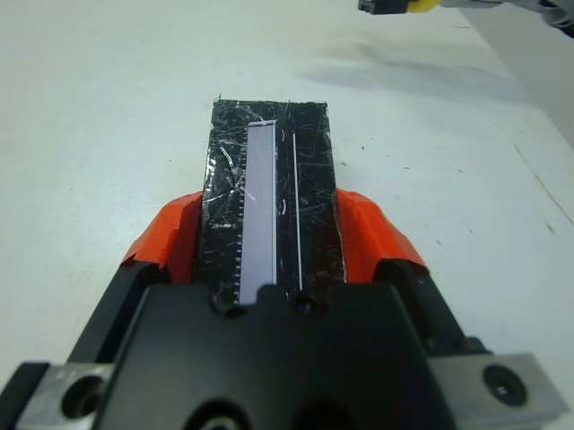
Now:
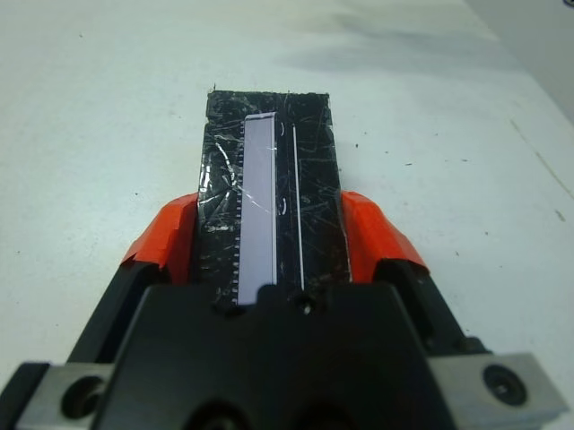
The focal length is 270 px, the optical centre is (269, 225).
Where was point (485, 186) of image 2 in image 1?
[475, 193]
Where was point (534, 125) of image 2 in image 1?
[538, 150]
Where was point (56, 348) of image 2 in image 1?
[86, 259]
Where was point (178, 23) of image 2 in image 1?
[229, 46]
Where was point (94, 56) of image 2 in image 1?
[158, 65]
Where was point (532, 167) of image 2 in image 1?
[528, 183]
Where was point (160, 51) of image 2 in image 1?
[210, 65]
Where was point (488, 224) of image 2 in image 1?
[471, 223]
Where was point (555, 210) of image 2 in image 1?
[545, 222]
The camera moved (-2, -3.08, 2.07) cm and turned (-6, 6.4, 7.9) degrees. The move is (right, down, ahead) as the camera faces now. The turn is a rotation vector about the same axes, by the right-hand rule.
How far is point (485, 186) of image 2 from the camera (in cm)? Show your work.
In image 1: (475, 193)
Lens distortion: small
Corrected for the turn = (475, 193) rotated by (6, -6.4, -7.9) degrees = (427, 143)
Parallax in x = 427 - 485 = -58 px
Pixels from centre = 427 - 269 = 158 px
Depth = (focal length × move right - pixels from centre × move ahead) / parallax = (270 × (-2) - 158 × 2.07) / (-58) = (-540 - 327.06) / (-58) = -867.06 / (-58) = 14.9 cm
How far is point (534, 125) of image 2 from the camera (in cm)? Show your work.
In image 1: (538, 150)
Lens distortion: too large to triangulate
Depth ≈ 17.8 cm
